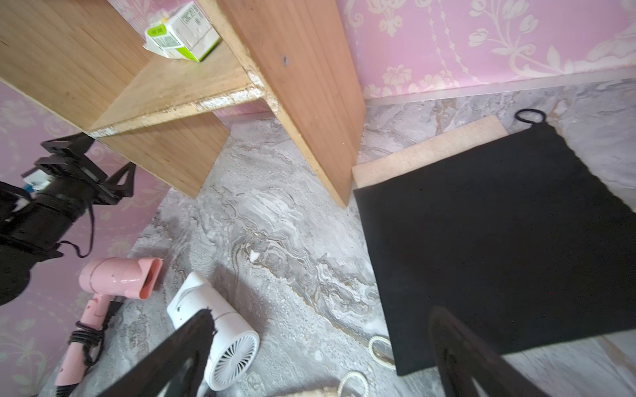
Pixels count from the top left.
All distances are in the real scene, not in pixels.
Question: What's the length of the vector from pixel column 189, row 236 to pixel column 250, row 329?
Answer: approx. 28.2 centimeters

Question: Are the camera and pixel column 250, row 329 less than 13 centimeters apart? Reply YES or NO.
Answer: NO

Question: Compute the norm of the vector from pixel column 438, row 232 to pixel column 323, row 190.
Answer: approx. 18.7 centimeters

Question: Roughly how far is pixel column 545, row 138 from pixel column 436, row 334 in the actual scene?
Answer: approx. 29.5 centimeters

Question: Judging by depth only, is pixel column 436, row 334 nearer to the viewer than pixel column 173, row 22? Reply YES or NO.
Answer: YES

Question: i need the depth for pixel column 438, row 232
Answer: approx. 26.0 centimeters

Question: farther from camera: pixel column 545, row 138 or pixel column 189, row 236?
Answer: pixel column 189, row 236

